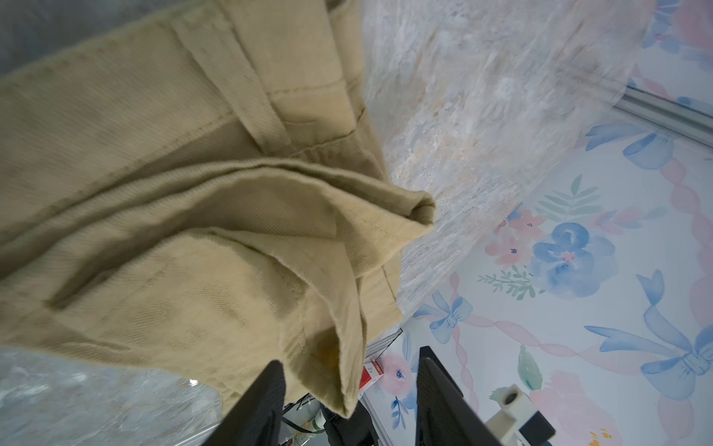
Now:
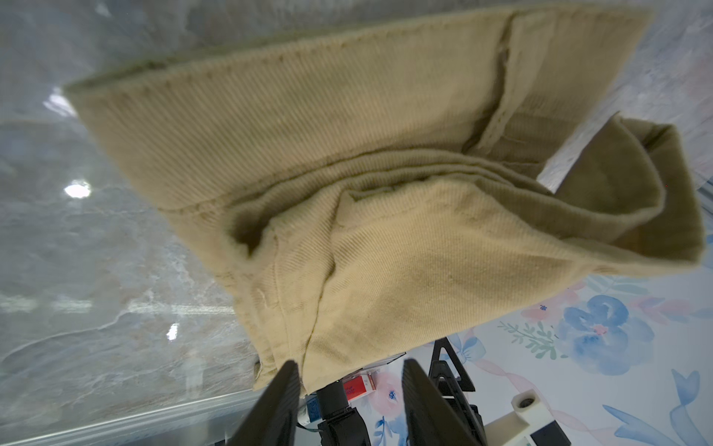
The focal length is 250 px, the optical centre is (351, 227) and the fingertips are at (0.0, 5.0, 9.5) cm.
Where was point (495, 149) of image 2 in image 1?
[294, 136]
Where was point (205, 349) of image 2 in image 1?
[146, 395]
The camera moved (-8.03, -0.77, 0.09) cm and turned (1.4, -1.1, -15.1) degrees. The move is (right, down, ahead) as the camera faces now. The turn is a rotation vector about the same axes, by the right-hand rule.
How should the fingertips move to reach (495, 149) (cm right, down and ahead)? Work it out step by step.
Same point in image 1: (294, 136)
Lens distortion: small
With the camera's turn undone = (294, 136) rotated by (-1.4, 1.1, 15.1) degrees = (324, 132)
Disparity in x = 324 - 495 = -171 px
Pixels from centre = 324 - 351 = -27 px
Depth = (focal length * move right - pixels from centre * move ahead) / disparity = (250 * (-8.03) - (-27) * 0.09) / (-171) = (-2007.5 - (-2.43)) / (-171) = -2005.07 / (-171) = 11.7 cm
Right of the camera: about 6.8 cm
Down from the camera: about -3.5 cm
From the fingertips = (right, down, depth) - fingertips = (6.8, -3.5, 11.7) - (0.0, 5.0, 9.5) = (6.8, -8.5, 2.2) cm
Would closing now pinch that exact spot? no
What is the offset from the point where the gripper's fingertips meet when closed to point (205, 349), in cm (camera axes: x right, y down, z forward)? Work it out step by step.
Same point in image 1: (146, 395)
Lens distortion: small
With the camera's turn undone = (146, 395) rotated by (-1.4, 1.1, 15.1) degrees = (114, 342)
Disparity in x = 114 - 205 = -91 px
Pixels from centre = 114 - 351 = -237 px
Depth = (focal length * move right - pixels from centre * move ahead) / disparity = (250 * (-8.03) - (-237) * 0.09) / (-91) = (-2007.5 - (-21.33)) / (-91) = -1986.17 / (-91) = 21.8 cm
Right of the camera: about -12.7 cm
Down from the camera: about 10.1 cm
From the fingertips = (right, down, depth) - fingertips = (-12.7, 10.1, 21.8) - (0.0, 5.0, 9.5) = (-12.7, 5.1, 12.3) cm
Would closing now pinch that exact spot? no
